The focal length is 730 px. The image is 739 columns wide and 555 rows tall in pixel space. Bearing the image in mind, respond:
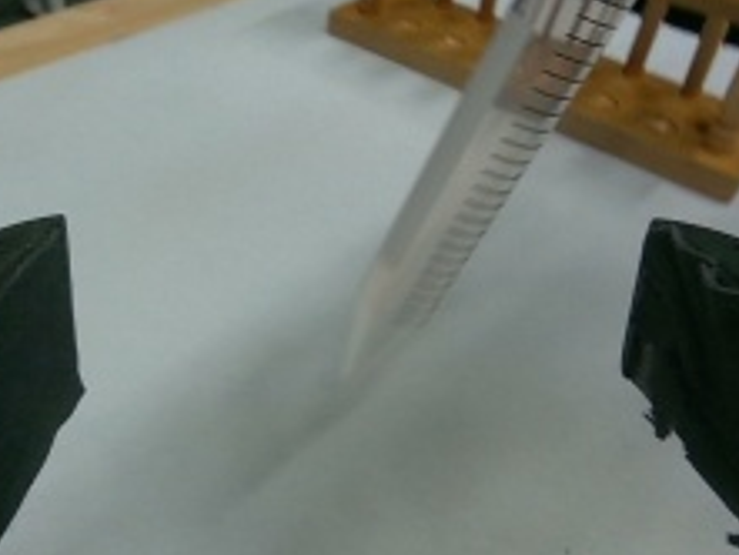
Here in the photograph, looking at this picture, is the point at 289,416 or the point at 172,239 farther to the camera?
the point at 172,239

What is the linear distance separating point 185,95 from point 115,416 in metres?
0.202

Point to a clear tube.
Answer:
[479,148]

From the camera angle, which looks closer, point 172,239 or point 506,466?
point 506,466

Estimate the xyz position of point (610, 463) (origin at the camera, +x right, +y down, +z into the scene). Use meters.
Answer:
(0.074, 0.057, 0.240)

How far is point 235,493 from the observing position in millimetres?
215

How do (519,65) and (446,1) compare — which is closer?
(519,65)

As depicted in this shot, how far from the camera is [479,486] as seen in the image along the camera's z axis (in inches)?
8.97

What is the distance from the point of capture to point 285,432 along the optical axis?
23.2cm

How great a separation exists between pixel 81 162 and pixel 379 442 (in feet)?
0.634

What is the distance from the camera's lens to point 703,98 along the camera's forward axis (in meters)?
0.387

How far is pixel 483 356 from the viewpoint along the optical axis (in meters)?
0.265

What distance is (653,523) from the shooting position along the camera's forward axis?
8.93 inches

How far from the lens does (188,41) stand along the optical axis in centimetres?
41.6

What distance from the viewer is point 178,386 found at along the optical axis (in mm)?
240

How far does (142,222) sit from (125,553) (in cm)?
14.3

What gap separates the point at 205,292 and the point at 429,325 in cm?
8.4

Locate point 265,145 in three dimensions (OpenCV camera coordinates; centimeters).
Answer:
(-5.1, -6.4, 34.6)
